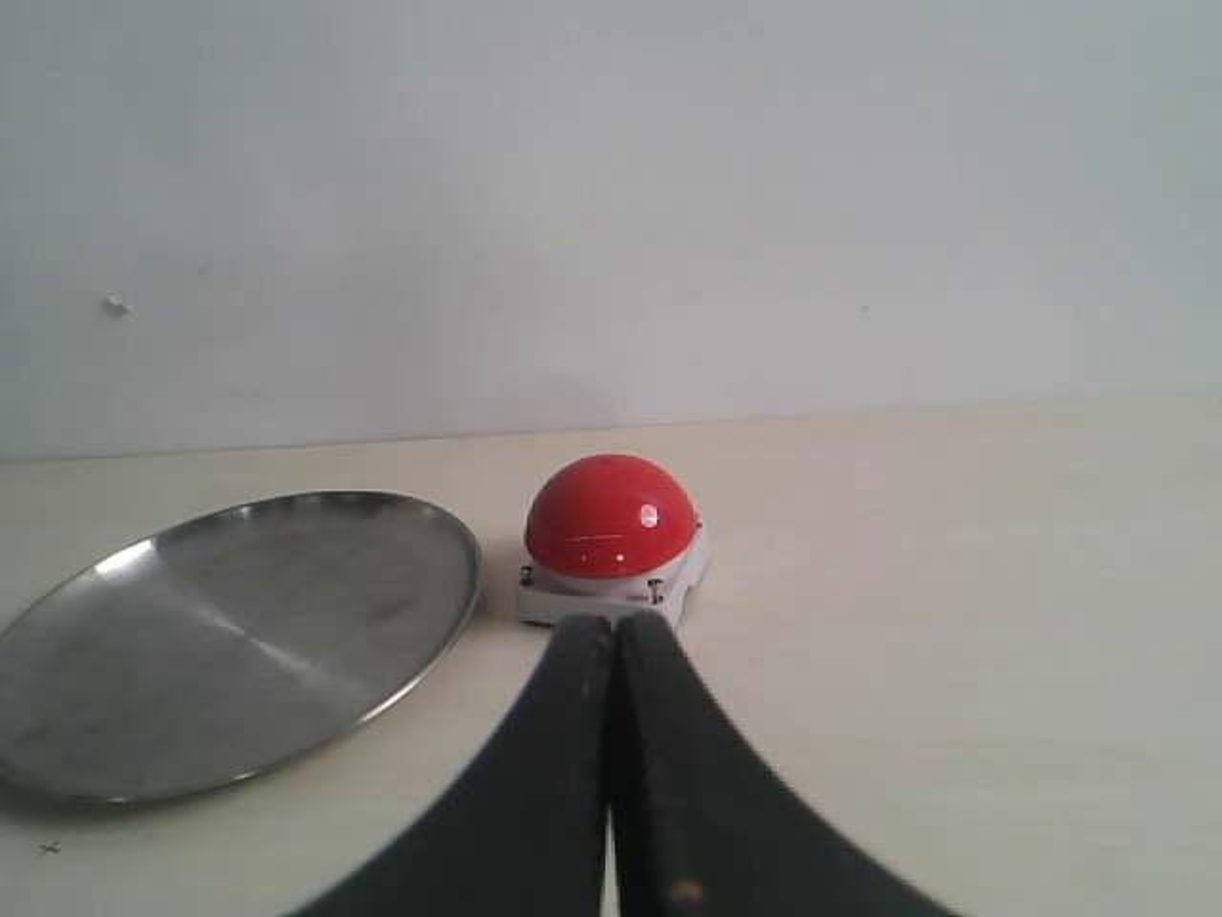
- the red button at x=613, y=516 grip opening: 8.7cm
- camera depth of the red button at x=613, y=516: 46.5cm
